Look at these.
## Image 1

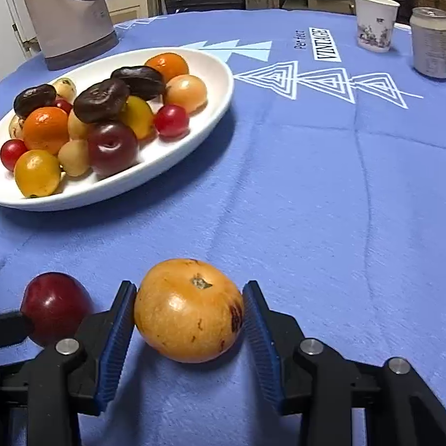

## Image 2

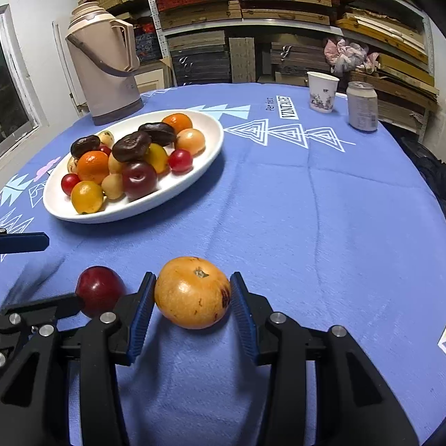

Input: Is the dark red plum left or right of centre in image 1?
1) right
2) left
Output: 2
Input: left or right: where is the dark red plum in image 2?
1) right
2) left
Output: 2
